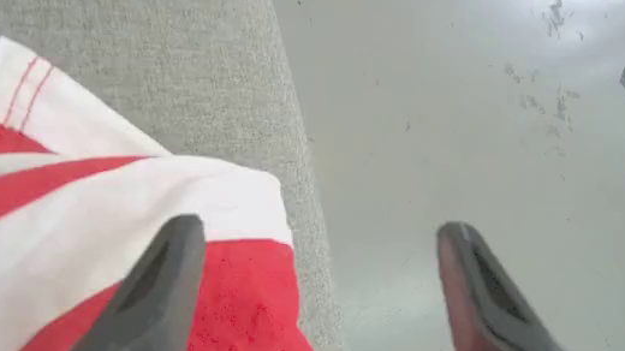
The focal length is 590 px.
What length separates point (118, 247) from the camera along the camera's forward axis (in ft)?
0.550

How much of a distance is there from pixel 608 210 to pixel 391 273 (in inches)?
18.92

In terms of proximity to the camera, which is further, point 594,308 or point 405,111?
point 594,308

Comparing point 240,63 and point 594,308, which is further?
point 594,308

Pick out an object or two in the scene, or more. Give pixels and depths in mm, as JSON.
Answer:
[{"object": "pale floor", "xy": [548, 108], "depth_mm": 946}]

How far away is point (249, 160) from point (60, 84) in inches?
2.76

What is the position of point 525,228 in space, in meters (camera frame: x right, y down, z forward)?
(0.306, 0.077, 0.859)

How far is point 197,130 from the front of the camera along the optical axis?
0.207 meters

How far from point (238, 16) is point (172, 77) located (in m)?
0.043

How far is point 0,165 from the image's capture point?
16.1 cm

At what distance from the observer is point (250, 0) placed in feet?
0.782

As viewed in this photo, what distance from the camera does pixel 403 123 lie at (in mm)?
770

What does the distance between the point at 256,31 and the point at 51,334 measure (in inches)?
5.40

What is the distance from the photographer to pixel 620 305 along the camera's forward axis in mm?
930

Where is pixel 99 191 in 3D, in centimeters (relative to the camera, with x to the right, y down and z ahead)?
(-6.1, 0.5, 16.7)

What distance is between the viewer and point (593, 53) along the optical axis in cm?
105.5

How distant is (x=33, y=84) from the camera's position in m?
0.174
